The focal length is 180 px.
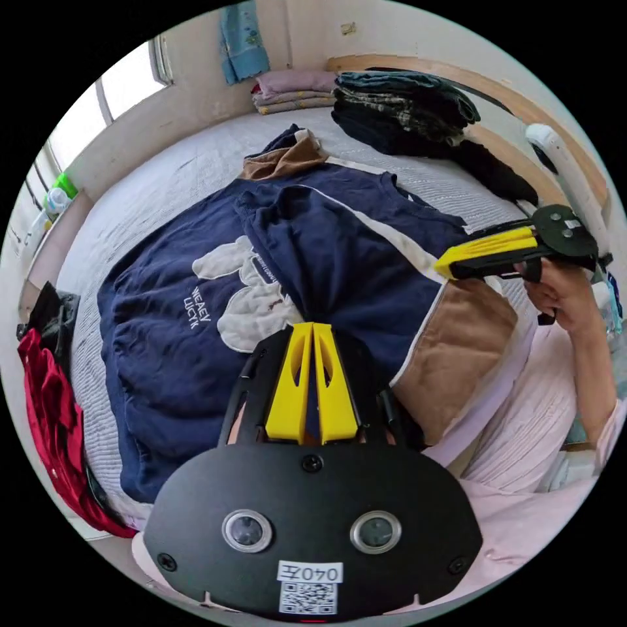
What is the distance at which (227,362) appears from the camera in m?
0.171

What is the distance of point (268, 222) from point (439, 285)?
0.778 ft

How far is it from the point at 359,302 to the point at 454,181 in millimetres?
517

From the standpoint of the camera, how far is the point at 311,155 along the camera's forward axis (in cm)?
32.7

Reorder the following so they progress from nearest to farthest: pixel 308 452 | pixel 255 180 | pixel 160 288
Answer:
pixel 308 452 → pixel 160 288 → pixel 255 180

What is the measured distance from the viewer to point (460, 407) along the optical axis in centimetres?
13.8

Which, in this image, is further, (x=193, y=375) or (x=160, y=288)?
(x=160, y=288)

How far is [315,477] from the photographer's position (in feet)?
0.136

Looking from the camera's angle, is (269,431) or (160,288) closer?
(269,431)

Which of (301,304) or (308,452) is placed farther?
(301,304)

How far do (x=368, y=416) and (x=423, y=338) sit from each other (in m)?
0.140

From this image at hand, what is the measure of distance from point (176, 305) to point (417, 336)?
0.288 m

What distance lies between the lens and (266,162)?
32.3cm

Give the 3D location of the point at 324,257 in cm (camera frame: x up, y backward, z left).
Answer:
(6.9, -20.2, -0.8)

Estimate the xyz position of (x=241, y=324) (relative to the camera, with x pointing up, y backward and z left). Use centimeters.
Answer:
(-0.7, -18.3, 8.0)

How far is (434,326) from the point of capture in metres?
0.176

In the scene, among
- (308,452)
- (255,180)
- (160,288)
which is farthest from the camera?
(255,180)

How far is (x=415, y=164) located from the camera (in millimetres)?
357

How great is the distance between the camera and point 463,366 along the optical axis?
6.03 inches

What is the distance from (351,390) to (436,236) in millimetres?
260

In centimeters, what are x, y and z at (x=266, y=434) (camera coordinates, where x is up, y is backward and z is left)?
(-4.5, -6.1, 2.0)

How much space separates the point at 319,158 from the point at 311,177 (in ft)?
0.312

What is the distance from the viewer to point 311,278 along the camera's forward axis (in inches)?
7.70
